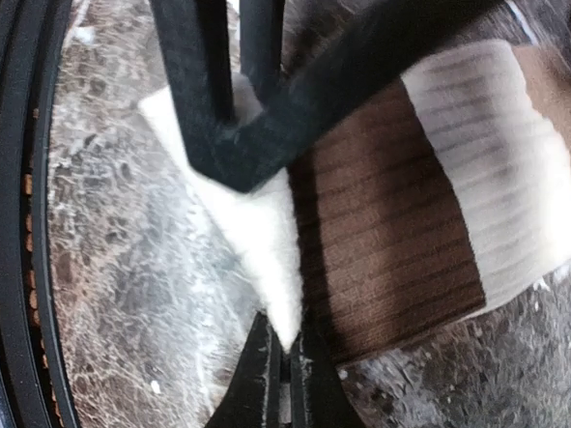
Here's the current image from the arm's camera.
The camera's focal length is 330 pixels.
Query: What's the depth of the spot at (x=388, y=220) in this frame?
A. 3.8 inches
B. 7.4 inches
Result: A
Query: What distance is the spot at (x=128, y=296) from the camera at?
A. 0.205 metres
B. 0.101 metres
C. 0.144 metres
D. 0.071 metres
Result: B
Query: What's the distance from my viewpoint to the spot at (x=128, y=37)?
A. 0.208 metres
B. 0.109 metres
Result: B
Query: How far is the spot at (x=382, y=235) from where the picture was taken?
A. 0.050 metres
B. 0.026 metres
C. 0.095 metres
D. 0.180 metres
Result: C
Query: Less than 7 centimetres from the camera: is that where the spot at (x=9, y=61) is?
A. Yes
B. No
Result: B
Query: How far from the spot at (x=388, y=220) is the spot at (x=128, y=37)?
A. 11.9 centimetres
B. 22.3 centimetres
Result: A
